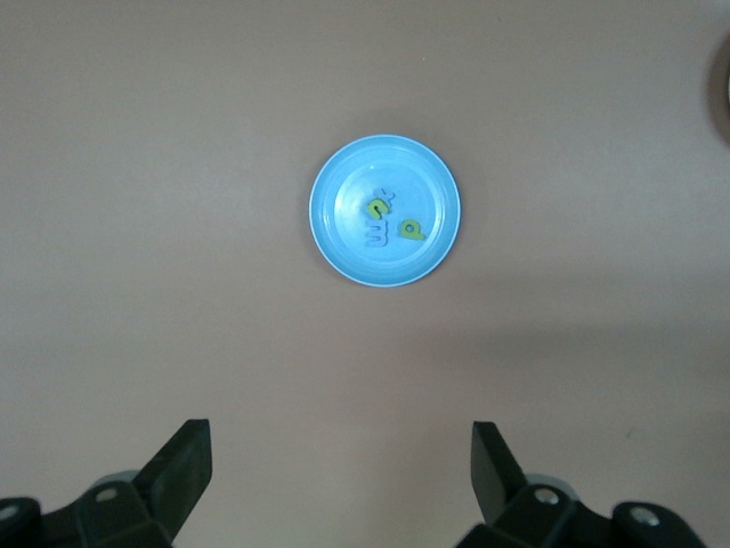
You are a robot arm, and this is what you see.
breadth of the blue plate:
201 millimetres
